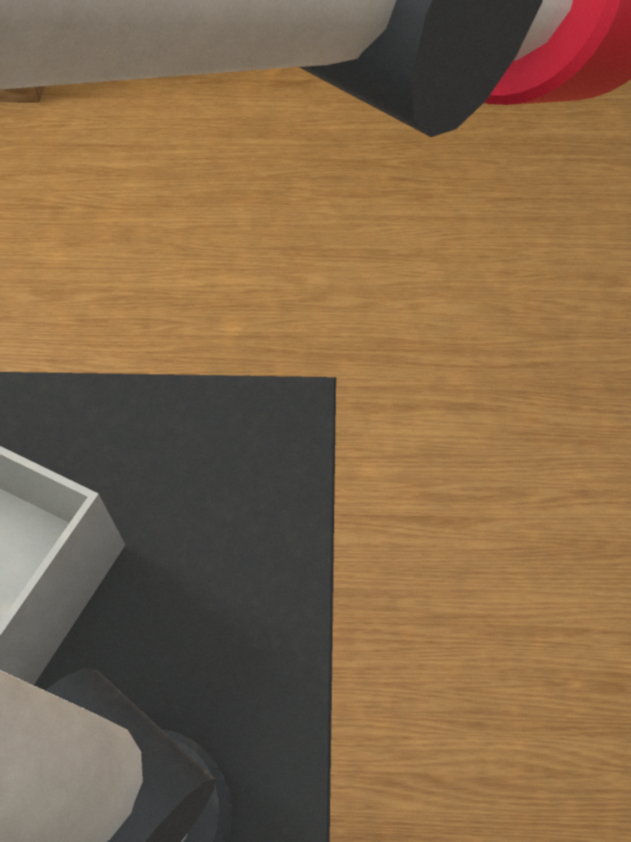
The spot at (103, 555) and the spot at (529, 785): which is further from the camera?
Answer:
The spot at (529, 785).
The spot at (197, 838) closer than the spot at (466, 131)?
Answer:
Yes
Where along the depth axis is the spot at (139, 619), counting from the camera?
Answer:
Depth: 513mm.
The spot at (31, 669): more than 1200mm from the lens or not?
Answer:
No
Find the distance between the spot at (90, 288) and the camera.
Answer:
I'd say 1844mm.
